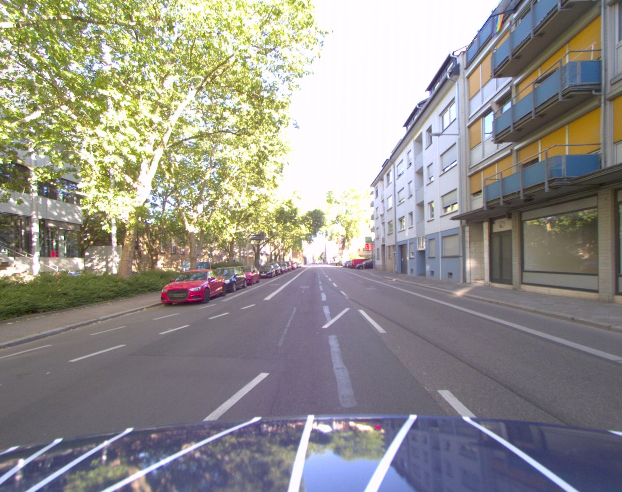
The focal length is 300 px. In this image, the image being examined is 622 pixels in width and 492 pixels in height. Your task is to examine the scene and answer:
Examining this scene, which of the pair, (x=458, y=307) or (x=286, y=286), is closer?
(x=458, y=307)

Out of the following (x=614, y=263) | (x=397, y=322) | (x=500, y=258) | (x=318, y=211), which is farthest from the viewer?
(x=318, y=211)

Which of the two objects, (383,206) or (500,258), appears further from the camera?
(383,206)

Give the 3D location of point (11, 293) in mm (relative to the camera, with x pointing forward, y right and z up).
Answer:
(9068, -9040, -1469)

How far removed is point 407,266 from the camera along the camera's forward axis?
29.9 m

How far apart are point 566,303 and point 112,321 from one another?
15.0 metres

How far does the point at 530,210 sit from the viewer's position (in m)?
12.2

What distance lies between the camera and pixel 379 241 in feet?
137

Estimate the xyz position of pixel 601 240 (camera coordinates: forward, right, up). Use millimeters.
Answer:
(9128, 8790, 132)

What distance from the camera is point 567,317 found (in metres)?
7.96

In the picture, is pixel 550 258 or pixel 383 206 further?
pixel 383 206

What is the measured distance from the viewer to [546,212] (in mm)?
11511

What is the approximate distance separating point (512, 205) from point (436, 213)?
392 inches

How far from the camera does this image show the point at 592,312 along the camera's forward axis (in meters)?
8.25

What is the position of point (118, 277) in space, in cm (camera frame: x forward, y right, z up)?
(1473, -941, -157)

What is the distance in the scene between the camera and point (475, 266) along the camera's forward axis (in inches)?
660

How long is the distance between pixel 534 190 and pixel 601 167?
168 cm

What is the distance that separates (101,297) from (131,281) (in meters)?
2.77

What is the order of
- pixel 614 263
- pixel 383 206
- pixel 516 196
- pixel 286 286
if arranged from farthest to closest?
1. pixel 383 206
2. pixel 286 286
3. pixel 516 196
4. pixel 614 263

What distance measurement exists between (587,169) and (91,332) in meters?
15.1

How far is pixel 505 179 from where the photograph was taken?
14071 millimetres

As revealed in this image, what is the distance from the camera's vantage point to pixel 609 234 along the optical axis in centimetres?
892

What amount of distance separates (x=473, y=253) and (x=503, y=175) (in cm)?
623
